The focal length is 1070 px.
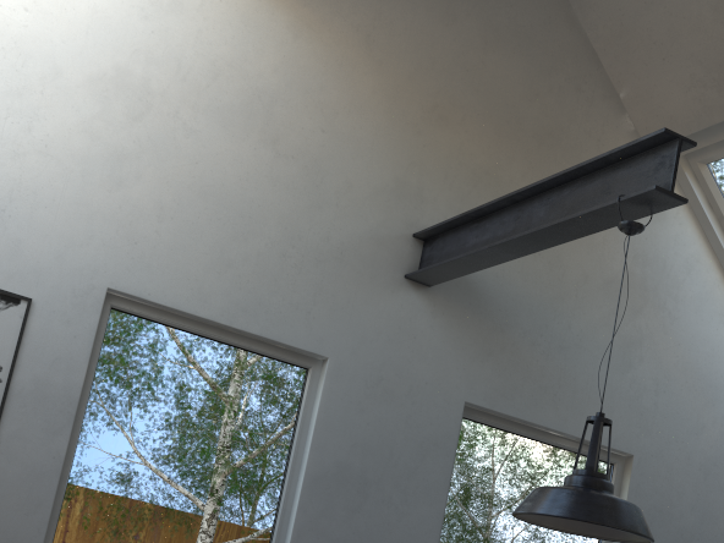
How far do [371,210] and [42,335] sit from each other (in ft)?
5.09

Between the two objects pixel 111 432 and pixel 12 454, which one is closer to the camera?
pixel 12 454

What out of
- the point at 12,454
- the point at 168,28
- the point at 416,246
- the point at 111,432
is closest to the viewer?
the point at 12,454

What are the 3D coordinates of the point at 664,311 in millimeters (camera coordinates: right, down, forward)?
(1502, 206, 5429)

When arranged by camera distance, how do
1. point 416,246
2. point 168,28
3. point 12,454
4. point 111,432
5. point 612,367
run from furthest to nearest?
point 612,367, point 416,246, point 168,28, point 111,432, point 12,454

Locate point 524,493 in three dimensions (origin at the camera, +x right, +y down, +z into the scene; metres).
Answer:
(0.75, 1.03, 4.95)

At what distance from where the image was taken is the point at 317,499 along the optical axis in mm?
4386

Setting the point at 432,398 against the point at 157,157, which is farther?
the point at 432,398

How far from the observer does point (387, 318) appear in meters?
4.70

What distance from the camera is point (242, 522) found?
4314 millimetres

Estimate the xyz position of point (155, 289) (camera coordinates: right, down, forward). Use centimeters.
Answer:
(-82, 7, 424)

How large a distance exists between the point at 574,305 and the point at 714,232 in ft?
3.12

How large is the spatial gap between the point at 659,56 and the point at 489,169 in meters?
0.96

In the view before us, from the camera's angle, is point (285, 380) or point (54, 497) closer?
point (54, 497)

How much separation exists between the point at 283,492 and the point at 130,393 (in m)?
0.76

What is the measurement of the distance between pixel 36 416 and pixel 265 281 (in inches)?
43.5

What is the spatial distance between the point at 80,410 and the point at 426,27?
7.78 feet

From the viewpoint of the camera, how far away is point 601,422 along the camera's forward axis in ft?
10.9

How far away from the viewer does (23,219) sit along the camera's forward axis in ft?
13.3

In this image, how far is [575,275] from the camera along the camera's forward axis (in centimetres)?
521

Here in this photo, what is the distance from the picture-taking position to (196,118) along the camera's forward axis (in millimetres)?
4458

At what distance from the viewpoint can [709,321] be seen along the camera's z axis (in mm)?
5557

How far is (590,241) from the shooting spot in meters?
5.29
